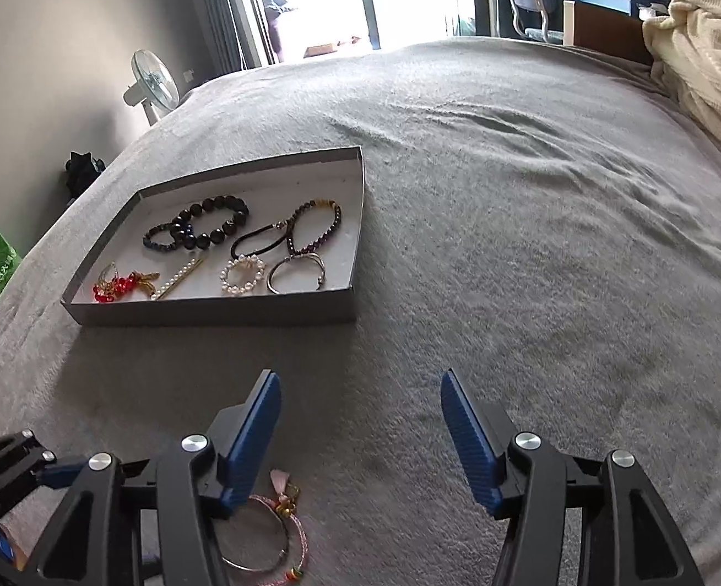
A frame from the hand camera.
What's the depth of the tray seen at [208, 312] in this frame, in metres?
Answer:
0.223 metres
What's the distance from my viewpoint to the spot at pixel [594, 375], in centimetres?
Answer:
17.0 centimetres
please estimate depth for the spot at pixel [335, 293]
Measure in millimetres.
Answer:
203 millimetres
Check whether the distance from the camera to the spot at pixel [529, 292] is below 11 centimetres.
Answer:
No
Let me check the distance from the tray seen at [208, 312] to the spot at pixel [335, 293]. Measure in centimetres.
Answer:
9.6 centimetres
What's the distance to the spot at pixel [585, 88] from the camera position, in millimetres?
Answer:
512 millimetres
